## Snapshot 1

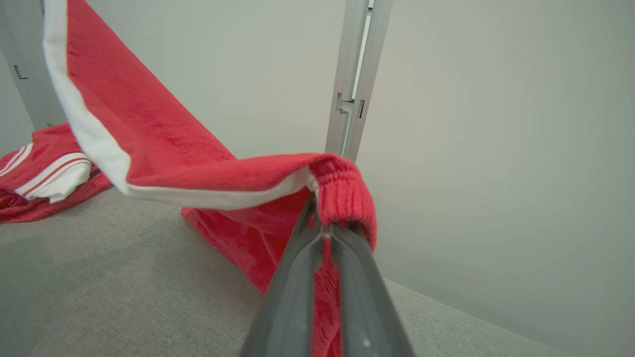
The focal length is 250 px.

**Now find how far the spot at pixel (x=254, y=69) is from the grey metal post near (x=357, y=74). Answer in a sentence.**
A straight line from the grey metal post near (x=357, y=74) to the spot at pixel (x=254, y=69) would be 23.9 centimetres long.

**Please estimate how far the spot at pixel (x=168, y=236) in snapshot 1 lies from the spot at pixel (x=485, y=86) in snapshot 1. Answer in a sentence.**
The spot at pixel (x=168, y=236) in snapshot 1 and the spot at pixel (x=485, y=86) in snapshot 1 sit about 50.2 centimetres from each other.

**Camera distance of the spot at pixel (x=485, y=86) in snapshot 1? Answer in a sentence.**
The depth of the spot at pixel (x=485, y=86) in snapshot 1 is 37.9 centimetres.

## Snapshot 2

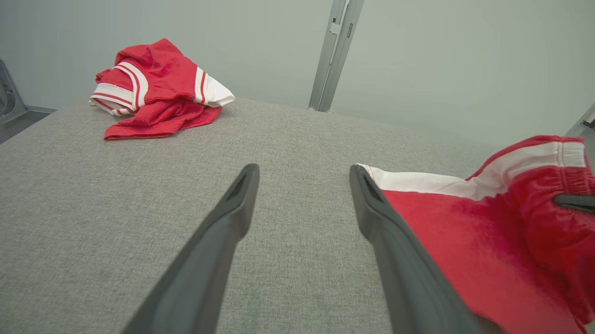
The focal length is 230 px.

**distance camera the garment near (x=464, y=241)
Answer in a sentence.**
Along the camera's viewing axis, the garment near (x=464, y=241) is 21.8 centimetres out.

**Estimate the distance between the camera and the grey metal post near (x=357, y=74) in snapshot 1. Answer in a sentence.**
Relative to the camera, the grey metal post near (x=357, y=74) in snapshot 1 sits at a depth of 45.7 centimetres.

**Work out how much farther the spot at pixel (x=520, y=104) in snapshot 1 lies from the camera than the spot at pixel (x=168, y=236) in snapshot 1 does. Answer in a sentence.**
Behind the spot at pixel (x=168, y=236) in snapshot 1, at a greater camera distance, sits the spot at pixel (x=520, y=104) in snapshot 1, by 7.5 centimetres.

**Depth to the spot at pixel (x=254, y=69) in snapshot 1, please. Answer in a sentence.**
Measured from the camera, the spot at pixel (x=254, y=69) in snapshot 1 is 54.5 centimetres away.

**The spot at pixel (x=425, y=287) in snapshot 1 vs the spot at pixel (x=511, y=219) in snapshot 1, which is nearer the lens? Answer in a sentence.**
Of the spot at pixel (x=425, y=287) in snapshot 1 and the spot at pixel (x=511, y=219) in snapshot 1, the camera is closer to the spot at pixel (x=511, y=219) in snapshot 1.

